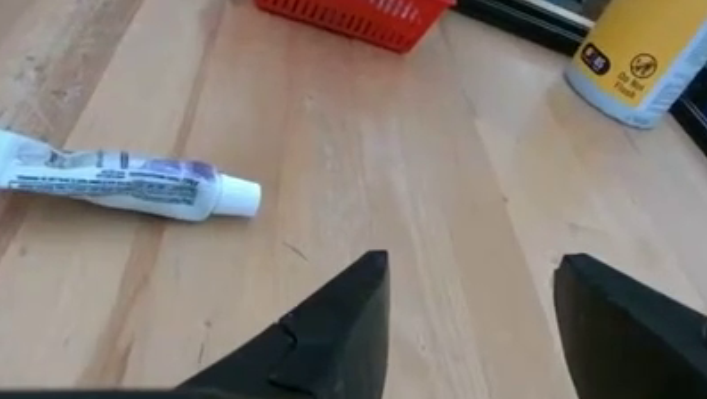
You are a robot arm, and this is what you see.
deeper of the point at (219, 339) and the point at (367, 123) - The point at (367, 123).
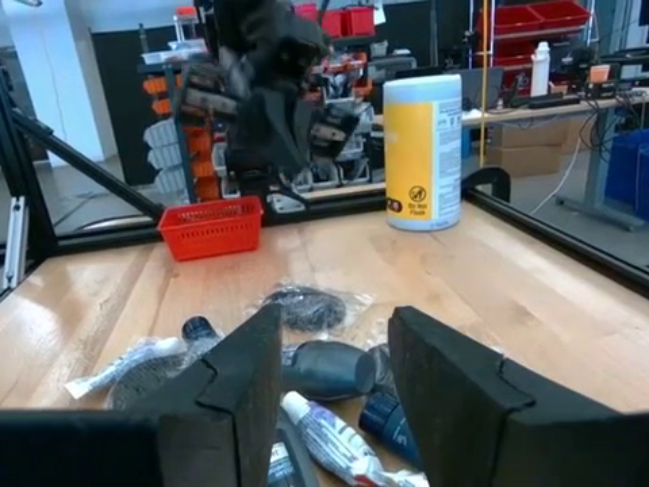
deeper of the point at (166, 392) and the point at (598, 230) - The point at (598, 230).
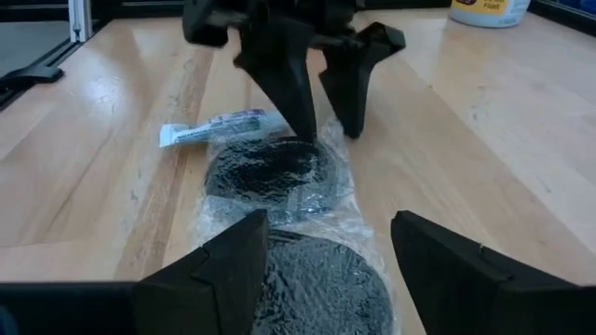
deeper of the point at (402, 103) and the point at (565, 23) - The point at (565, 23).
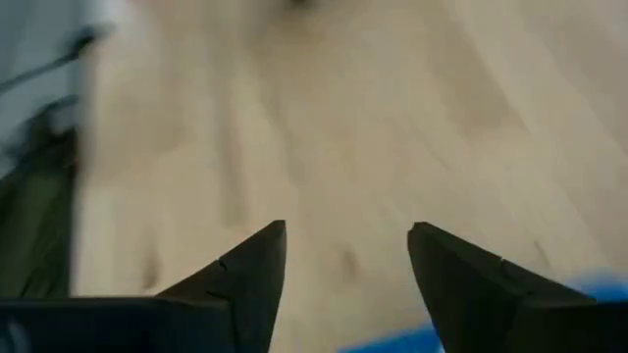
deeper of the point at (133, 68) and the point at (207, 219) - The point at (133, 68).
